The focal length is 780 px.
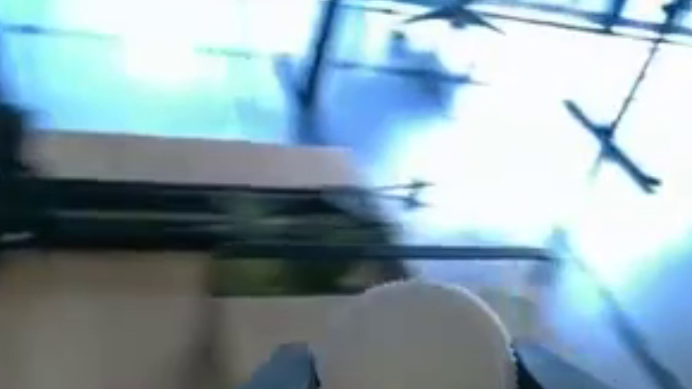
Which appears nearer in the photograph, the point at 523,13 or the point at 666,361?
the point at 666,361

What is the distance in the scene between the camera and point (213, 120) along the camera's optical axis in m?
2.54

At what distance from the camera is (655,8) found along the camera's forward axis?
4161 millimetres

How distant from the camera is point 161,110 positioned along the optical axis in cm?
248.4

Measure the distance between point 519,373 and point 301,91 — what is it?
2.83m

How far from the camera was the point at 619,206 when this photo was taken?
2.80m

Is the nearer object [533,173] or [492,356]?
[492,356]

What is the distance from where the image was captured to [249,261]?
63.7 cm

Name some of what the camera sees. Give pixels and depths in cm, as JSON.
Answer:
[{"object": "yellow bottle", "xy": [414, 378], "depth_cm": 9.7}]

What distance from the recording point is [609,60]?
159.01 inches

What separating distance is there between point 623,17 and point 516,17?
645 millimetres

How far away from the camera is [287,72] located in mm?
2994

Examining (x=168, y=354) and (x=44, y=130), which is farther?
(x=44, y=130)

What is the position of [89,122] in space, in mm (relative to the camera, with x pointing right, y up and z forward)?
(-762, 210, 2309)

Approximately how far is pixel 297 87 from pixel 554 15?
1.76m

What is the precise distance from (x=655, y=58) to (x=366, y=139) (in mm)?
1334

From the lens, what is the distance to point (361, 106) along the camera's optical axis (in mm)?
2931

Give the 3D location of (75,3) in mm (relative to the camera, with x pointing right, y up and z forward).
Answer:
(-1029, 721, 2976)
